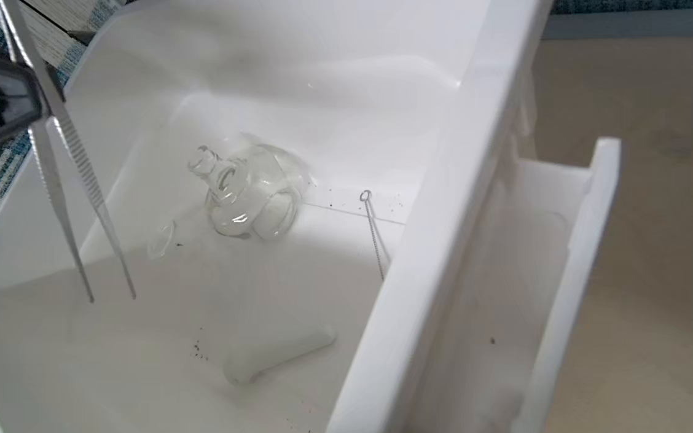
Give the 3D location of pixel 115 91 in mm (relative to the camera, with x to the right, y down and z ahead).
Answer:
(-173, -87, 322)

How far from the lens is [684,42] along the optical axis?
0.261 metres

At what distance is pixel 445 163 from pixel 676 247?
188mm

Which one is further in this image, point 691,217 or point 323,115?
point 323,115

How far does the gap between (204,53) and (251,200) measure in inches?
4.52

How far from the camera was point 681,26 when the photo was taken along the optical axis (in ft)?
0.923

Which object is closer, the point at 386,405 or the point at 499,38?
the point at 386,405

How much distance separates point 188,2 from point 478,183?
21.7 centimetres

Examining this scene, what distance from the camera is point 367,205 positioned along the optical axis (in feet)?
1.086

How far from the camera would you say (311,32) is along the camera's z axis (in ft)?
0.715

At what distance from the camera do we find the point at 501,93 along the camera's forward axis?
106mm

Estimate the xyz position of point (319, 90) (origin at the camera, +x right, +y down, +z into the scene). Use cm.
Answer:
(-1.6, -7.0, 25.9)

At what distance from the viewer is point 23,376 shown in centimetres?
22.0

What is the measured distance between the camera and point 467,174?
0.326 ft

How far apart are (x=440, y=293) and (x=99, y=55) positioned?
0.325 meters

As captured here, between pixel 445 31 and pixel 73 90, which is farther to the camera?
pixel 73 90

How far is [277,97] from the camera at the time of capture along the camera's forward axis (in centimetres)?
29.0
